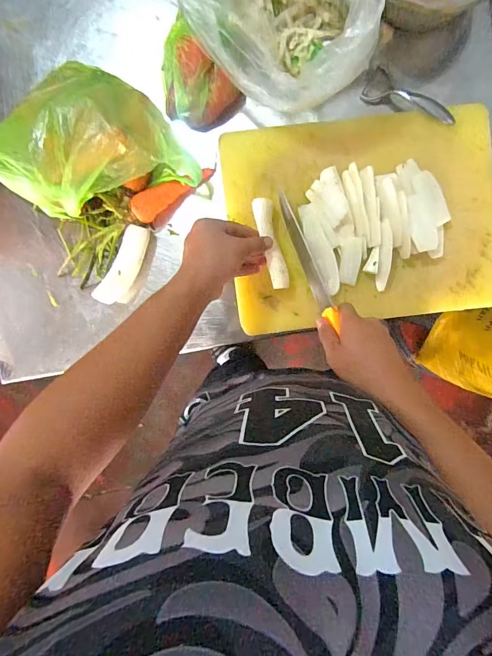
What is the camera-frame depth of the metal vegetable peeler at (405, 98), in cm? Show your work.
Edges: (360, 95), (455, 118)
Physical size across the view ~ 14.5 cm
Size in the image = sqrt((455 - 360)**2 + (118 - 95)**2) = 98 px
Focal length ~ 370 px
Depth = focal length * physical size / size in the image = 370 * 14.5 / 98 = 54.7 cm
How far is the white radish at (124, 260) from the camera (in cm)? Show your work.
Edges: (147, 228), (106, 304)
Physical size across the view ~ 13.1 cm
Size in the image = sqrt((147 - 106)**2 + (304 - 228)**2) = 86 px
Depth = focal length * physical size / size in the image = 370 * 13.1 / 86 = 56.4 cm
